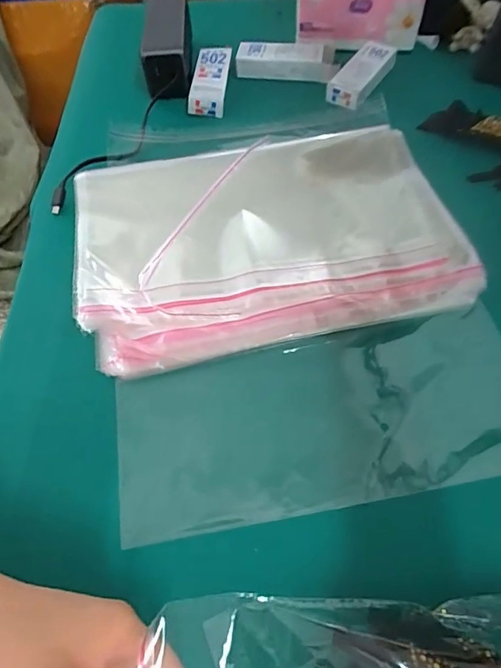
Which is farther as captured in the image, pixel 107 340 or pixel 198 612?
pixel 107 340

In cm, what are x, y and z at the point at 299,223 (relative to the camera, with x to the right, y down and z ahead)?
(4.3, -9.8, 40.1)

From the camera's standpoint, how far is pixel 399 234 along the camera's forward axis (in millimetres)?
386

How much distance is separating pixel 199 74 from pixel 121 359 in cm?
37.0

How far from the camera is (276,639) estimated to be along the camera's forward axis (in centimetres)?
21.3

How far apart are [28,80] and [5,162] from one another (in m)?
0.30

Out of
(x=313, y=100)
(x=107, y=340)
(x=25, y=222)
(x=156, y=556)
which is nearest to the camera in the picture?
(x=156, y=556)

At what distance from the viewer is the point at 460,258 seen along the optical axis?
37.8 cm

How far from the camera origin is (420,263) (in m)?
0.38

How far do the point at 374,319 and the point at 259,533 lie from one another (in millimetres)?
182

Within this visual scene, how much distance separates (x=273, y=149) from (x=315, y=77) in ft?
0.53

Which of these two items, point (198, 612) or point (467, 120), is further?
point (467, 120)

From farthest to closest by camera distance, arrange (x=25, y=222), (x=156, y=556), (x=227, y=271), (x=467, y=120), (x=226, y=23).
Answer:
(x=25, y=222)
(x=226, y=23)
(x=467, y=120)
(x=227, y=271)
(x=156, y=556)

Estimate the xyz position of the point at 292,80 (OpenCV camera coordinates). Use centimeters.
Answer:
(5.0, -30.4, 54.5)

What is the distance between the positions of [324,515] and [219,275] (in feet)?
0.66

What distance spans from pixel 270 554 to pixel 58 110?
65.90 inches

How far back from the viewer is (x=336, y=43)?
0.55m

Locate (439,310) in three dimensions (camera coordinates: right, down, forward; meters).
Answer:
(0.154, -0.019, 0.369)

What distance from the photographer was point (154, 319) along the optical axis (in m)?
0.36

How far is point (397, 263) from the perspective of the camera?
379mm

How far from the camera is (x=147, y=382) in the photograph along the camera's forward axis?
0.35 meters

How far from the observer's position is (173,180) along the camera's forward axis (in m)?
0.42

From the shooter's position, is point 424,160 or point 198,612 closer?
point 198,612
